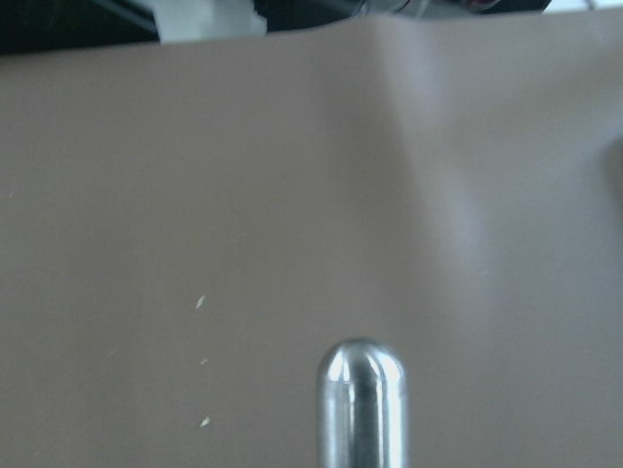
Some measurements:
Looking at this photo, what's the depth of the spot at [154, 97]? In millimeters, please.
Approximately 458 millimeters.

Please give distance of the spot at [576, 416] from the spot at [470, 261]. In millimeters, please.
It's about 137 millimeters.

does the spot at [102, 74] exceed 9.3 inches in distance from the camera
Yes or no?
yes

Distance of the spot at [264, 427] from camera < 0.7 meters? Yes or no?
yes

